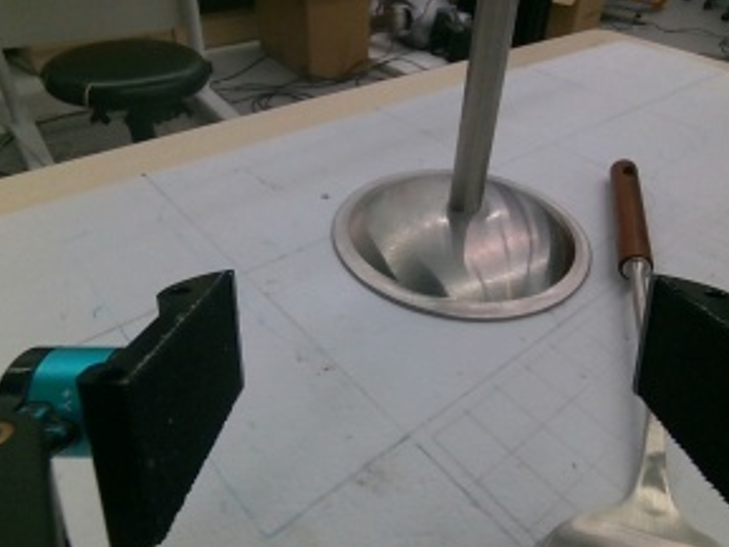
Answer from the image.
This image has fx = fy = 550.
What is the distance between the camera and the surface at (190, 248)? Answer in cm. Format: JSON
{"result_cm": 30}
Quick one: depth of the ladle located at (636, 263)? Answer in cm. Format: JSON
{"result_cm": 27}
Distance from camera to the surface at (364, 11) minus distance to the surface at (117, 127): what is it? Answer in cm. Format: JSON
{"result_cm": 32}
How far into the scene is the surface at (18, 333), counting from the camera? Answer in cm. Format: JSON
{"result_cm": 25}
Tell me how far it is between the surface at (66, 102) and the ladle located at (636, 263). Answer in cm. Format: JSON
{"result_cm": 112}
